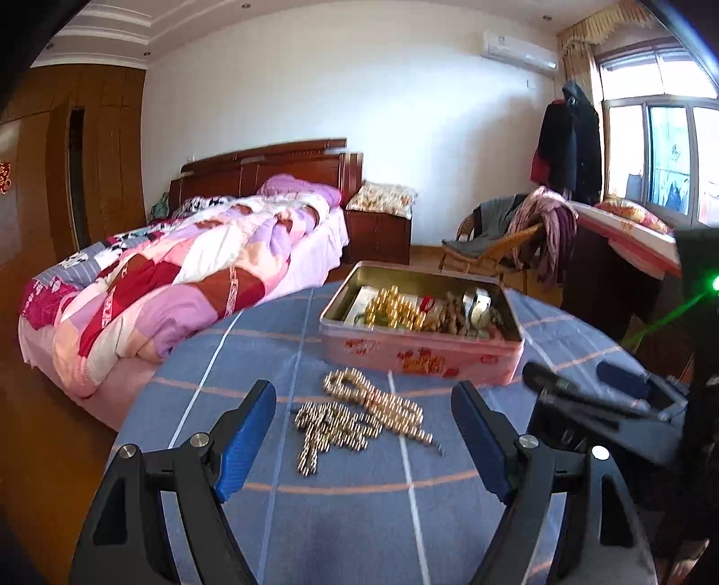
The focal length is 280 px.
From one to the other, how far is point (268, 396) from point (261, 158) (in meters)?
2.637

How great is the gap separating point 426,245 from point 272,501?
101.15 inches

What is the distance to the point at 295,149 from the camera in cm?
209.4

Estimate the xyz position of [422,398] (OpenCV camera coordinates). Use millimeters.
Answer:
(53, 78, 232)

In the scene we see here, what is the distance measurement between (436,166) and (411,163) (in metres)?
0.229

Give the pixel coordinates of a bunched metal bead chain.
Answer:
(329,425)

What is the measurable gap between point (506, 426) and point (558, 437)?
0.037 metres

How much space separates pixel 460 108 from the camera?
1.884 metres

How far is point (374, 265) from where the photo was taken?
0.377 meters

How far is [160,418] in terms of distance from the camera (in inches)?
7.20

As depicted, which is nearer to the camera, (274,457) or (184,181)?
(274,457)

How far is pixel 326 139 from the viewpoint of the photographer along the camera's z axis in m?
2.076

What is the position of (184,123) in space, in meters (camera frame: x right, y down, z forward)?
(-1.961, -2.061, 2.038)

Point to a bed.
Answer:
(180, 278)

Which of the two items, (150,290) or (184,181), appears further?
(184,181)

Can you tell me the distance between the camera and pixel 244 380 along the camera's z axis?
0.243m

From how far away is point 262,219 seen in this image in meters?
0.954

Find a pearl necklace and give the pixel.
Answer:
[376,402]

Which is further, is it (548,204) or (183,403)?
(548,204)

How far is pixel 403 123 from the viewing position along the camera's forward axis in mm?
2015
